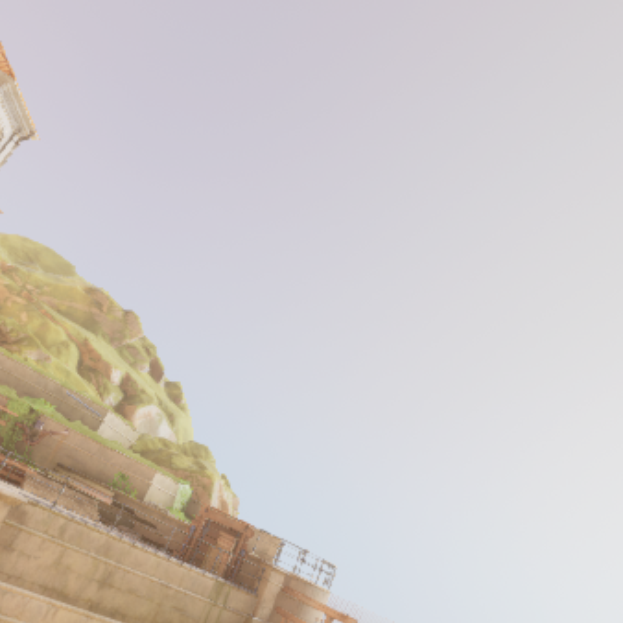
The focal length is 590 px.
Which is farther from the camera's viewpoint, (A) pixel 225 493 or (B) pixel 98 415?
(A) pixel 225 493

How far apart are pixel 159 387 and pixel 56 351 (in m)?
9.31

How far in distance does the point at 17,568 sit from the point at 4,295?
22.2m

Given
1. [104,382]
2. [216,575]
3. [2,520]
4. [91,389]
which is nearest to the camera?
[2,520]

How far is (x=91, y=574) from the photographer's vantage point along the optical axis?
725 inches

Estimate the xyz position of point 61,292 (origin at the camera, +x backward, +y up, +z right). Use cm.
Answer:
(-3785, 140, -1656)

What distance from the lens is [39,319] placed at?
33853 mm

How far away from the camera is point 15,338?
96.0 feet

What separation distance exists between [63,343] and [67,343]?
0.21 metres

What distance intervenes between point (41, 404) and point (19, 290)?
12.8 metres

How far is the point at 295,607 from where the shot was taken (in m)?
23.7

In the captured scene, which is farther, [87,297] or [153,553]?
[87,297]

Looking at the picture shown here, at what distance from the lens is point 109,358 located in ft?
118

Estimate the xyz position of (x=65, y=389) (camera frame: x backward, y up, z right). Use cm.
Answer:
(-2683, -346, -1137)

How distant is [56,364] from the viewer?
101 feet

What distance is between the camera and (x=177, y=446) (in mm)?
35225

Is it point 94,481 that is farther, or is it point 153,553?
point 94,481

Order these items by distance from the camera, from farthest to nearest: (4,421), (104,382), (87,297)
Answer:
(87,297) > (104,382) > (4,421)

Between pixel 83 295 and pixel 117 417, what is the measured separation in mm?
12975

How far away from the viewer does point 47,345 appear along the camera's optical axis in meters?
33.0

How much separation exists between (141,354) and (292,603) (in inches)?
831

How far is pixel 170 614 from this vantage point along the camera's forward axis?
20.2 m

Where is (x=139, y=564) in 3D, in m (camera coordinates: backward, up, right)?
(-19.49, -7.96, -5.61)
